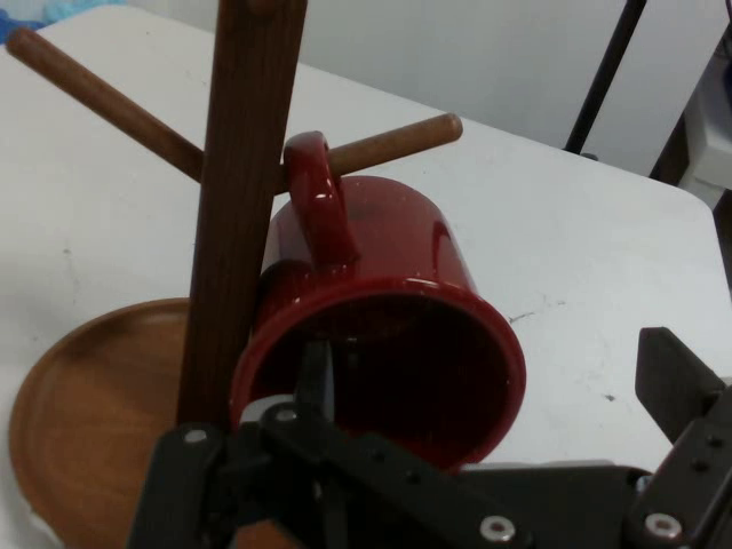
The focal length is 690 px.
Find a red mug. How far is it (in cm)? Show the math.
Location: (364, 273)
Edges: (262, 276), (512, 332)
Size in the image = √((512 - 262)² + (332 - 276)²) = 256 px
Actual size ≈ 8.8 cm
Depth = focal length · actual size / size in the image = 690 · 8.8 / 256 = 23.7 cm
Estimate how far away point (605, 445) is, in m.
0.369
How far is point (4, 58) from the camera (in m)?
0.549
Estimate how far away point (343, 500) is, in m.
0.115
